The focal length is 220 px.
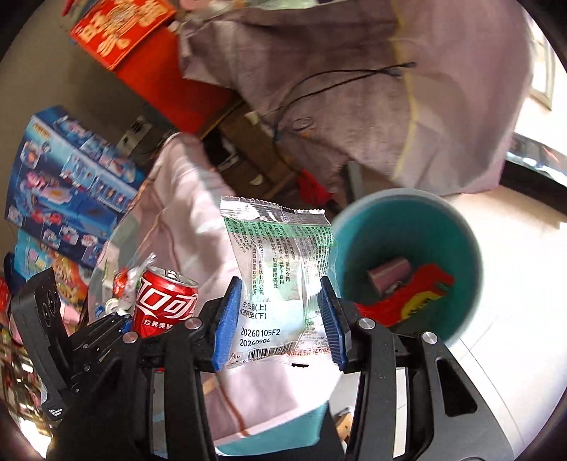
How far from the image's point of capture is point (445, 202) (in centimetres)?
22.3

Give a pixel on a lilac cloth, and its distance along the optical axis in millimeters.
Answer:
(354, 89), 319 millimeters

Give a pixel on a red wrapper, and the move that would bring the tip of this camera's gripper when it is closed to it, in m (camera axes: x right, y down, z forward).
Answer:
[417, 298], offset (0.223, 0.078, 0.162)

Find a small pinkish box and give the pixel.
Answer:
[390,276]

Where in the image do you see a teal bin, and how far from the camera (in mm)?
[464,230], 203 mm

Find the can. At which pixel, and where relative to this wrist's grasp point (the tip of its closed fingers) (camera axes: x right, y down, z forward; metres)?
(165, 304), offset (-0.099, 0.028, 0.029)

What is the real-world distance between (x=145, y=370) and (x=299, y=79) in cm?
56.8

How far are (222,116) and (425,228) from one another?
0.58 m

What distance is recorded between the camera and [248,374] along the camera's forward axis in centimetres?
20.0

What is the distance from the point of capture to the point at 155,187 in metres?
0.52

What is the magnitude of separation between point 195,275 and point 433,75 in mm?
567

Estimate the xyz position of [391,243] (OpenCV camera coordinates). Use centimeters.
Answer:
(20.9, 2.8, 37.4)

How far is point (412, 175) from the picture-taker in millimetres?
363

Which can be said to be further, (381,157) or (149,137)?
(149,137)

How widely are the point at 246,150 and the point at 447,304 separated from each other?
66.4cm

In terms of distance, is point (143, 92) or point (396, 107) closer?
point (396, 107)

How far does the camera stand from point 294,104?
0.39m

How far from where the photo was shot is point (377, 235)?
0.35m

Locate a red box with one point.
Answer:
(121, 28)

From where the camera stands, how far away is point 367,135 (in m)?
0.30

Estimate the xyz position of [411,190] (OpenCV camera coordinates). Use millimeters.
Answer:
(179, -52, 258)

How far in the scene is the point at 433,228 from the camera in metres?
0.27

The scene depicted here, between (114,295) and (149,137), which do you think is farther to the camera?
(149,137)
